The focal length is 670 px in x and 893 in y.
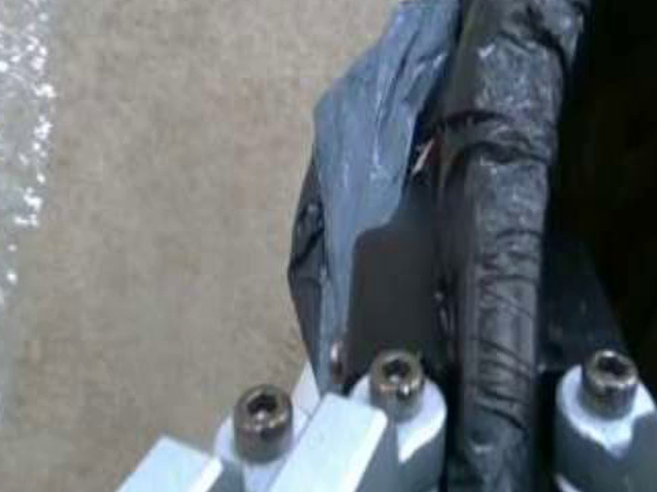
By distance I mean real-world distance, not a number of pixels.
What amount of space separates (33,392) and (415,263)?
1.318 ft

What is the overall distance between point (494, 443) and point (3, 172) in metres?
0.482

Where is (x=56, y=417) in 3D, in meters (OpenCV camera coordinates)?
(-0.174, 0.083, 0.454)

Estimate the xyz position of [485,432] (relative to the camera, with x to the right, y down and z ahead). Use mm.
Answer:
(23, 20, 94)

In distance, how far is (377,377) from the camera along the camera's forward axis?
0.096 meters

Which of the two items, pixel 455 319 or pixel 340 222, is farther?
pixel 340 222

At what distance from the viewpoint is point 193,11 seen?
1.902ft

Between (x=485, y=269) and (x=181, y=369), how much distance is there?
1.330 ft

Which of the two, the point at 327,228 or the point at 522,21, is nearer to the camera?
the point at 522,21

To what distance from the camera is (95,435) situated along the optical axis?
0.456 metres

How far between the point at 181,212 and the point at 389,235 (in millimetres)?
414

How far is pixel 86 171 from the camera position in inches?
20.18

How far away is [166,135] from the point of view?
53.6 cm

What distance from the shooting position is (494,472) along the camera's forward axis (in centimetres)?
9.3

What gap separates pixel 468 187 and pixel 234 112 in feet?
1.537

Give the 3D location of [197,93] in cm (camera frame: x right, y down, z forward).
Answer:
(-10.4, -9.4, 55.5)

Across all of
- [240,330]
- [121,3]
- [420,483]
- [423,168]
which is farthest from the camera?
[121,3]

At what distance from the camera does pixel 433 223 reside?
0.120 metres

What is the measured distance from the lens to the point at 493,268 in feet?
0.328

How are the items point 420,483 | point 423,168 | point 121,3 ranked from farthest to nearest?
1. point 121,3
2. point 423,168
3. point 420,483

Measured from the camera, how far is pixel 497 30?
108 mm

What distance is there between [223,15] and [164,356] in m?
0.233

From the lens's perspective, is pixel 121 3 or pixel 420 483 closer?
pixel 420 483
